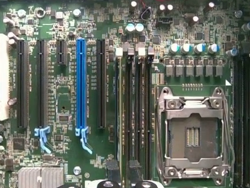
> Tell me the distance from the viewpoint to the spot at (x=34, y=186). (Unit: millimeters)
around 221 mm
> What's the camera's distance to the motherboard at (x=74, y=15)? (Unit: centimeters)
around 22.4 cm
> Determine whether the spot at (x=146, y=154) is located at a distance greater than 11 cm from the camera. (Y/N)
Y
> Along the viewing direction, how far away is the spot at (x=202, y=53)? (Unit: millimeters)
around 235 mm
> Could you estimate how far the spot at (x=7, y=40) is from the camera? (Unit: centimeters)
around 21.5 cm
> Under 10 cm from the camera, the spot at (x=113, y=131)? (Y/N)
N
